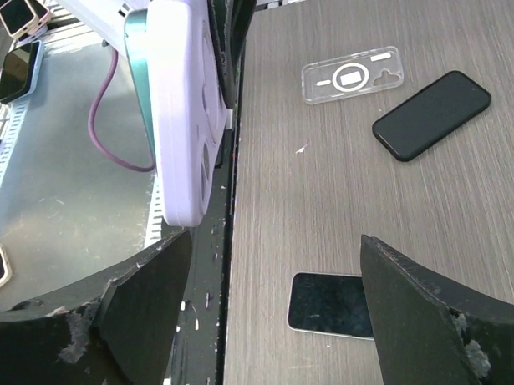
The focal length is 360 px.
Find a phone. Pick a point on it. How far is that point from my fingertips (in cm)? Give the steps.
Where the fingertips would meet: at (273, 242), depth ≈ 14.9 cm
Phone: at (450, 102), depth ≈ 48.8 cm
Forward = object depth − fingertip depth = 48.8 − 14.9 = 33.9 cm
Right of the fingertips ≈ 23.3 cm
Down from the fingertips ≈ -15.2 cm
Distance = √(forward² + right² + down²) = √(33.9² + 23.3² + (-15.2)²) = 43.9 cm
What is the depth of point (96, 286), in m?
0.09
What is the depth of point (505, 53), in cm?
50.7
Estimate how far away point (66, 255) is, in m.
0.56
